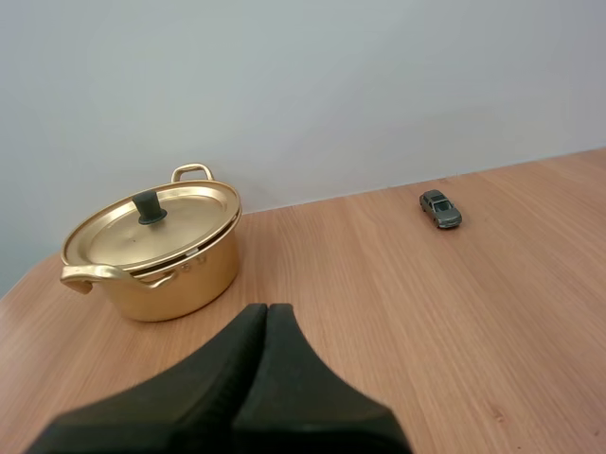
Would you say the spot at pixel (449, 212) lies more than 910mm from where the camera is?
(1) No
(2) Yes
1
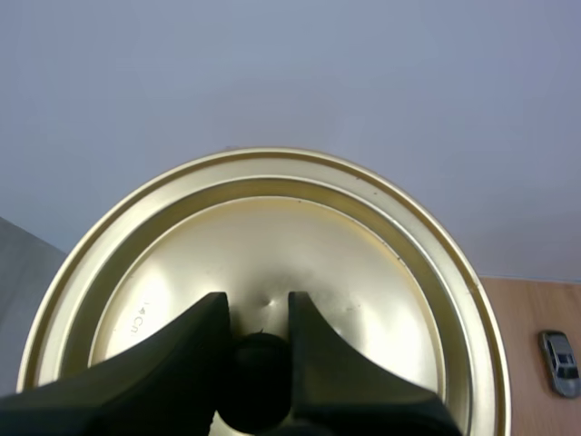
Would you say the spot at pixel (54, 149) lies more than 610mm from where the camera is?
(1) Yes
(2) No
2
